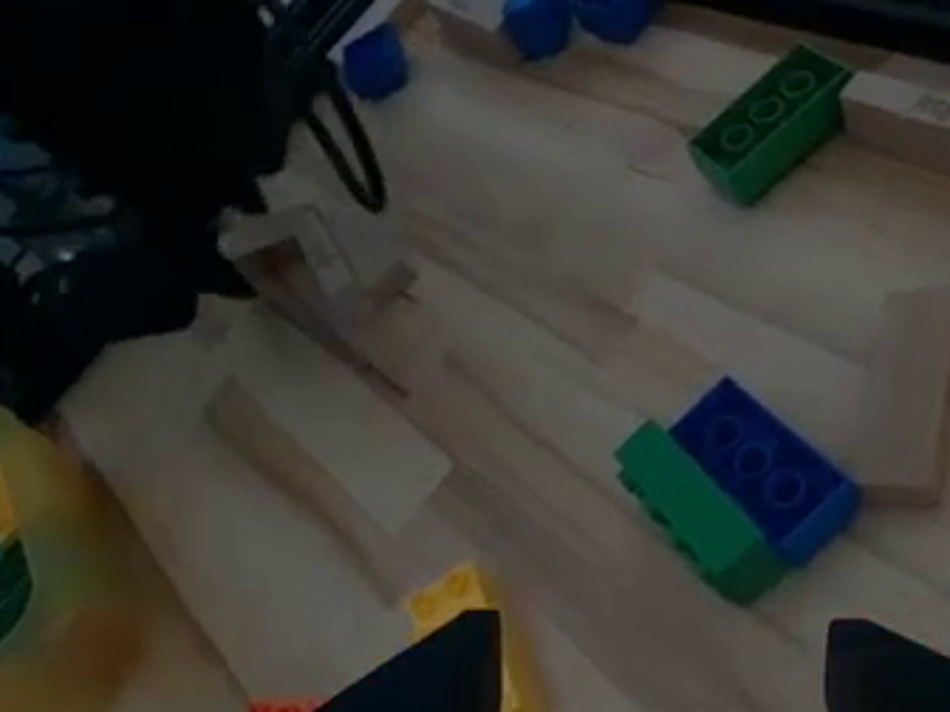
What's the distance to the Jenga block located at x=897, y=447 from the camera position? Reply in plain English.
That's 297 millimetres.
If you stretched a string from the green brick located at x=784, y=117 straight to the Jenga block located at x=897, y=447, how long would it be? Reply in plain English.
Roughly 158 millimetres.
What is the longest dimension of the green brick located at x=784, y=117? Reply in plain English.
Somewhere around 70 millimetres.
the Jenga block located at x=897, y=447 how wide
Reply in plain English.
Roughly 27 millimetres.
